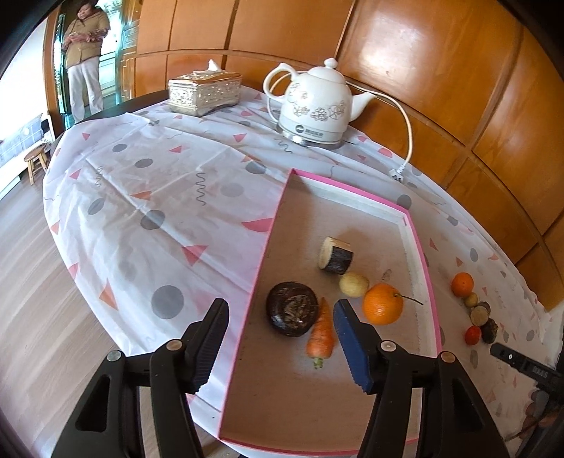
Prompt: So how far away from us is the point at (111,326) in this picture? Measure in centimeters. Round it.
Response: Depth: 16 cm.

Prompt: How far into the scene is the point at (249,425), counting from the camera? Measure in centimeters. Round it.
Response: Looks like 11 cm.

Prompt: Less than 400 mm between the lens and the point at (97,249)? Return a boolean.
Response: True

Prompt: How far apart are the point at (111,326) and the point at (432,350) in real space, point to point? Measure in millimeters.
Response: 321 mm

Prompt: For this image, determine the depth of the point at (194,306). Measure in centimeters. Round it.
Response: 17 cm, roughly.

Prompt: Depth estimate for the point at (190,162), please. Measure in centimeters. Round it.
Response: I'd say 29 cm.

